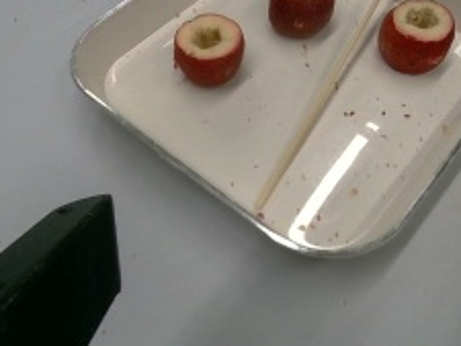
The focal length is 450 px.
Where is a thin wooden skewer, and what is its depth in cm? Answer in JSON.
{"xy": [332, 80], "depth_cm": 19.2}
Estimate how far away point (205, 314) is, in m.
0.15
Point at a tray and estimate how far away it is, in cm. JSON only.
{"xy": [390, 134], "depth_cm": 17.9}
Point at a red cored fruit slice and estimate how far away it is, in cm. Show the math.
Position in the image: (416, 31)
Edges: (380, 36), (453, 36)
Apparent span = 453 - 380 = 73 px
Physical span ≈ 2.9 cm
Distance from the camera = focal length × physical span / apparent span = 450 × 2.9 / 73 = 17.9 cm
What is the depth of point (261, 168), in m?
0.17
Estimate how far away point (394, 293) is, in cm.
14.9
